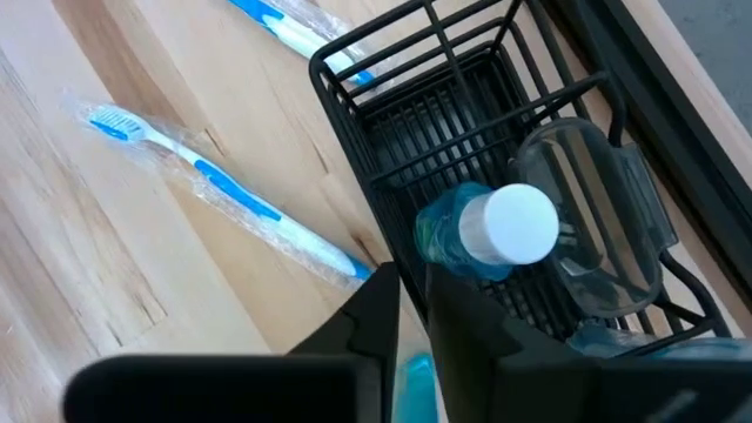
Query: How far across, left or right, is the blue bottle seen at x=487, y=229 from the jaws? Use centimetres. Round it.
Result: 2 right
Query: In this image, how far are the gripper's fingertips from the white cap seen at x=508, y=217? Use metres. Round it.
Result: 0.03
